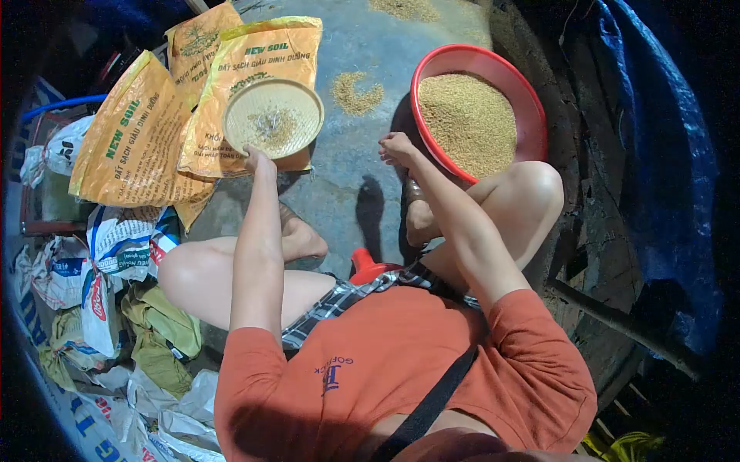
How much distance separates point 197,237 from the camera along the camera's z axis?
2.109ft

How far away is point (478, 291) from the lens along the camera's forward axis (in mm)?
257

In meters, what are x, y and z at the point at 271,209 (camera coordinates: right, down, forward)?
(-0.168, -0.036, 0.388)

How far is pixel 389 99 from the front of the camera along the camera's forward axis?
649 mm

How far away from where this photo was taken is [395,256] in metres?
0.673

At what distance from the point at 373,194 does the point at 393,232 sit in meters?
0.122

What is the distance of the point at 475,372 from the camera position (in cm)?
18.1

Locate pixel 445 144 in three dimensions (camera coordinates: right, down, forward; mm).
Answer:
(220, -242, 613)

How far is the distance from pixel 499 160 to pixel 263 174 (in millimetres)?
679

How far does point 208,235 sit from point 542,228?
2.839 ft

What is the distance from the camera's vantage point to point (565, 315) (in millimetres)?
674

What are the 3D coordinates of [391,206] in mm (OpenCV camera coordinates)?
(66, -67, 666)

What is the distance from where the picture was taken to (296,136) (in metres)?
0.545

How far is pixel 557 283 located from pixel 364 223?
2.644 ft

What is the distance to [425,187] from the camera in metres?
0.380

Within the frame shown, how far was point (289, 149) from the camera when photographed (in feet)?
1.759
